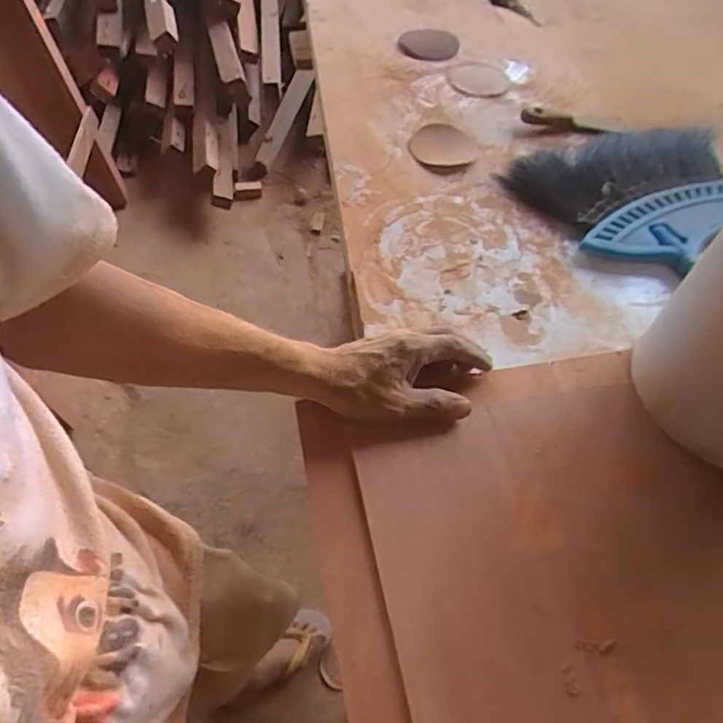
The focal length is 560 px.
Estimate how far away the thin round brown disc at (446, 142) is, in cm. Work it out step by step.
Opposite edges: (407, 145), (476, 145)
Real span ≈ 9.3 cm
Span in the image = 476 - 407 = 69 px
Depth = focal length · real span / span in the image = 560 · 9.3 / 69 = 75.5 cm
